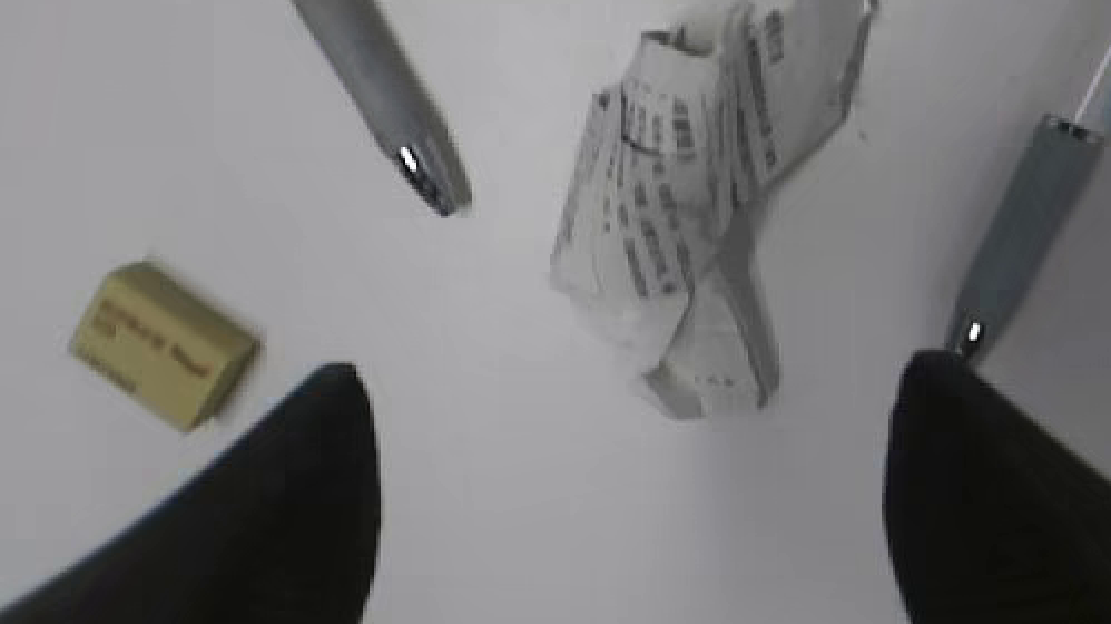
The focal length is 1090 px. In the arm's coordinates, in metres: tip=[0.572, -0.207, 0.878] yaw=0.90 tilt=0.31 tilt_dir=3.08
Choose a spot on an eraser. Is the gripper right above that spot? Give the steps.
Eraser: at (154, 337)
Going straight down, the gripper lands at: (707, 278)
Error right in the picture ≈ -0.115 m
Error up in the picture ≈ -0.018 m
Picture right, in the arm's axes = (cos(yaw), sin(yaw)) = (cos(0.90), sin(0.90)) = (0.622, 0.783)
Picture up, in the arm's axes = (-sin(yaw), cos(yaw)) = (-0.783, 0.622)
Move = error right * picture right + error up * picture up = -0.115 * (0.622, 0.783) + (-0.018) * (-0.783, 0.622) = (-0.057, -0.101) m
Target = tip + move = (0.572, -0.207) + (-0.057, -0.101) = (0.515, -0.308) m
Distance to move = sqrt((-0.057)^2 + (-0.101)^2) = 0.116 m
Lined up (within 0.02 m)? 0.116 >= 0.02, so no
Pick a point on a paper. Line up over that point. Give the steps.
Paper: at (693, 137)
Going straight down, the gripper lands at: (707, 278)
Error right in the picture ≈ 0.000 m
Error up in the picture ≈ 0.028 m
Picture right, in the arm's axes = (cos(yaw), sin(yaw)) = (cos(0.90), sin(0.90)) = (0.622, 0.783)
Picture up, in the arm's axes = (-sin(yaw), cos(yaw)) = (-0.783, 0.622)
Move = error right * picture right + error up * picture up = 0.000 * (0.622, 0.783) + 0.028 * (-0.783, 0.622) = (-0.022, 0.017) m
Target = tip + move = (0.572, -0.207) + (-0.022, 0.017) = (0.550, -0.190) m
Distance to move = sqrt((-0.022)^2 + 0.017^2) = 0.028 m
Lined up to begin with (within 0.02 m)? 0.028 >= 0.02, so no
